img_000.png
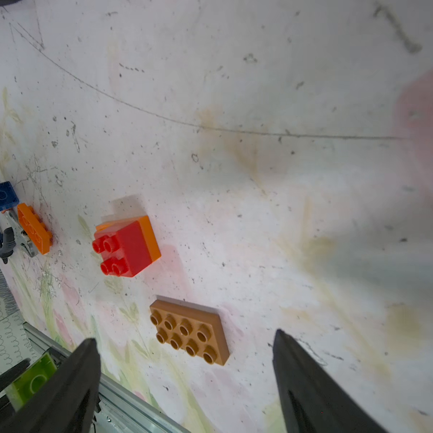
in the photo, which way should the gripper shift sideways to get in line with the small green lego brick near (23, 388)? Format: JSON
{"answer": "left"}

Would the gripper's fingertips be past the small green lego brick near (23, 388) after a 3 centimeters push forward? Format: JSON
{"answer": false}

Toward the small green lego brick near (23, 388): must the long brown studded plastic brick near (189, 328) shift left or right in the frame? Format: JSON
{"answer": "left"}

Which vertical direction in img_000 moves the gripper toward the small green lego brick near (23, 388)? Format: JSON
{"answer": "down"}

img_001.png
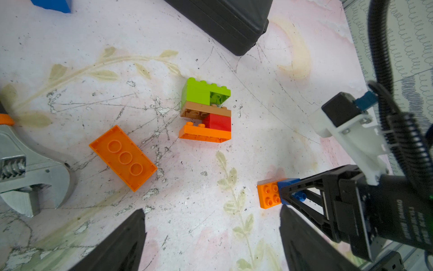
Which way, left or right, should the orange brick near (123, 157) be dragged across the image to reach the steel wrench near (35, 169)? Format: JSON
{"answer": "left"}

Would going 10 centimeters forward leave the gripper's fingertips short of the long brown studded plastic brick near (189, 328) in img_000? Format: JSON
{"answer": false}

